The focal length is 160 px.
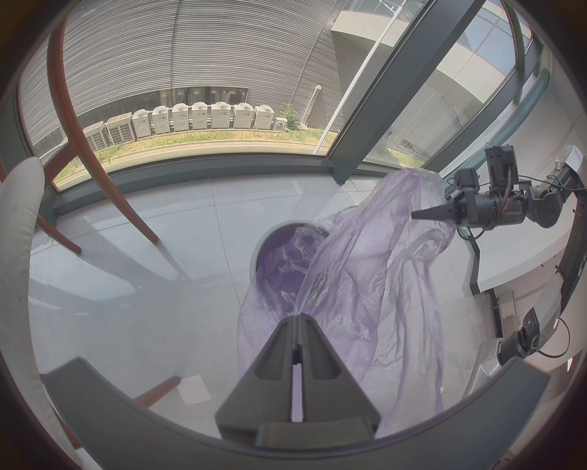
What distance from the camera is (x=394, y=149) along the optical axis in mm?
966

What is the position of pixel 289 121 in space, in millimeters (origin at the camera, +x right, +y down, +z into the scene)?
(-15, -471, 576)

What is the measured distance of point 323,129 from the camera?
66.8cm

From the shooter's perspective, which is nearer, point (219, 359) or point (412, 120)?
point (219, 359)

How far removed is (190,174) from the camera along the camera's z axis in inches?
19.60

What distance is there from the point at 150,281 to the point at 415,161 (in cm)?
199.6

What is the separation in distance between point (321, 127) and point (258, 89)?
0.345m

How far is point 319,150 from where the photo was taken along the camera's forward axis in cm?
77.8

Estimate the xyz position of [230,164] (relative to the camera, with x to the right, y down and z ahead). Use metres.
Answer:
(-0.249, -0.279, 0.570)

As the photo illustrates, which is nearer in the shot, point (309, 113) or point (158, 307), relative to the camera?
point (158, 307)

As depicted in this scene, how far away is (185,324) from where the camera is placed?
339 mm

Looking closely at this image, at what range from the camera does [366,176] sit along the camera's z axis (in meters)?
0.996

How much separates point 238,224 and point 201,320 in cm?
32.2

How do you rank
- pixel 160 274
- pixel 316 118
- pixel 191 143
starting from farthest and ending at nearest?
pixel 316 118
pixel 191 143
pixel 160 274

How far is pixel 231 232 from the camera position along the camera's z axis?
1.658 feet

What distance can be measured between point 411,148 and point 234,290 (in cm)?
153.2

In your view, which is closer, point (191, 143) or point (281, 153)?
point (191, 143)

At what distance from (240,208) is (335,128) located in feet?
1.964

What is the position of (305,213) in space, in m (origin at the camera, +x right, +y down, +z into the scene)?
(0.051, -0.090, 0.650)

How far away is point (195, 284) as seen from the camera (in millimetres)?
397

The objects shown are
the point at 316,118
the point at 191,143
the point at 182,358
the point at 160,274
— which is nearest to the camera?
the point at 182,358

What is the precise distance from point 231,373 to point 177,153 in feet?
2.471

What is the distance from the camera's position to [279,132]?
0.607 metres
